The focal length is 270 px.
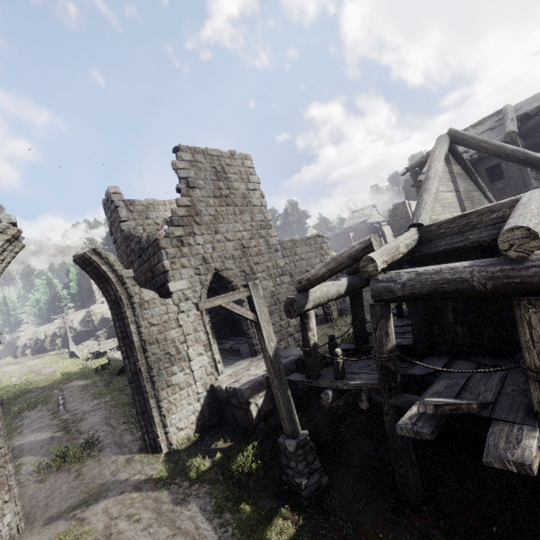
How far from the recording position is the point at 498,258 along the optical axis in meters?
3.83

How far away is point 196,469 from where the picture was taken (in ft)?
22.8

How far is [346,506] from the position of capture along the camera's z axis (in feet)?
17.9

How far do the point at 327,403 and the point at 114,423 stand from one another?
964cm

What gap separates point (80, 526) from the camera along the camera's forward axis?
630 cm

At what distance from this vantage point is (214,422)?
373 inches

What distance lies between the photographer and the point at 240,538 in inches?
198

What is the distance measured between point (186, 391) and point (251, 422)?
267 centimetres

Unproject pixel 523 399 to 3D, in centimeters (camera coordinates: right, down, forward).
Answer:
(383, 196, 408)

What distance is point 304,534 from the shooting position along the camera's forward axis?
5102 mm

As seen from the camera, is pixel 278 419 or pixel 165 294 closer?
pixel 278 419

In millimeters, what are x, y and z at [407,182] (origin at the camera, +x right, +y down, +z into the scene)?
(20581, -13028, 40281)

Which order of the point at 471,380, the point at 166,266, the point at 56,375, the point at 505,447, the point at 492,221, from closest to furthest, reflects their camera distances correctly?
1. the point at 505,447
2. the point at 471,380
3. the point at 492,221
4. the point at 166,266
5. the point at 56,375

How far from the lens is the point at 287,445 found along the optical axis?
590 centimetres

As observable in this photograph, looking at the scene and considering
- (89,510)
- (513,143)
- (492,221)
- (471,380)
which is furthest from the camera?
(513,143)

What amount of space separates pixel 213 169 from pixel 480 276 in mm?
11333

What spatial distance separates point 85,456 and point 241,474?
20.0 ft

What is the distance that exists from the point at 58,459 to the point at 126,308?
5408mm

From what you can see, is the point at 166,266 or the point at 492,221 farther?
the point at 166,266

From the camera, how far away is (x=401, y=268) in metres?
10.4

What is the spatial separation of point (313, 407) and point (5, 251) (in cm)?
937

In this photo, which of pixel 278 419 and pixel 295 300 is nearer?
pixel 295 300

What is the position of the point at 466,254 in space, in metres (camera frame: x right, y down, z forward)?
(4.27, -0.34, 5.88)
